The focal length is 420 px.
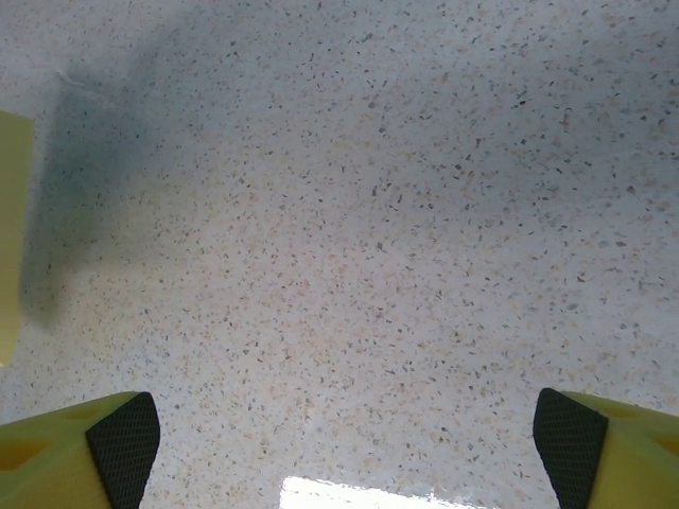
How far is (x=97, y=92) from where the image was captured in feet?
1.21

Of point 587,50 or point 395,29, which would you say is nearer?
point 587,50

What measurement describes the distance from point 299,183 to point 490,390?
0.16 m

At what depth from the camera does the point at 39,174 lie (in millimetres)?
394

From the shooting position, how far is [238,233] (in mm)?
278

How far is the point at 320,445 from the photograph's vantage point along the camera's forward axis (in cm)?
23.5

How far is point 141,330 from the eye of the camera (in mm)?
309

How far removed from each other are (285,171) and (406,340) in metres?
0.13

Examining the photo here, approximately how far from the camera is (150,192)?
32.1 centimetres

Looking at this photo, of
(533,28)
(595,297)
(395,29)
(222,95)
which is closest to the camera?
(595,297)

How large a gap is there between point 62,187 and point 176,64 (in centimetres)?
16.2

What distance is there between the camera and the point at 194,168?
303mm

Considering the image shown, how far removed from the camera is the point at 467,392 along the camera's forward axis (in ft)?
0.67

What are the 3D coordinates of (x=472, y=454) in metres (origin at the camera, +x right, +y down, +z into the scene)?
(0.063, 0.094, 0.199)

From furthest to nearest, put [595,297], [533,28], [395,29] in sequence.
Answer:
[395,29] > [533,28] > [595,297]

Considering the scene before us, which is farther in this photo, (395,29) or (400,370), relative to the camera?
(395,29)

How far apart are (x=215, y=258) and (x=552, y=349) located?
0.21 m

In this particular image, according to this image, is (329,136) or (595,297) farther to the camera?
(329,136)

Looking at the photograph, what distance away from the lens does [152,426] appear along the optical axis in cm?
9.2

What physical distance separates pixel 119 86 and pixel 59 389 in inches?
10.32

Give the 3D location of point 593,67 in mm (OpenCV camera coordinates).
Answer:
(119, -90, 194)

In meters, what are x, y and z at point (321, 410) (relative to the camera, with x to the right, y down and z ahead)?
(-0.011, 0.087, 0.237)

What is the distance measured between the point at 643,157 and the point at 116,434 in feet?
0.72
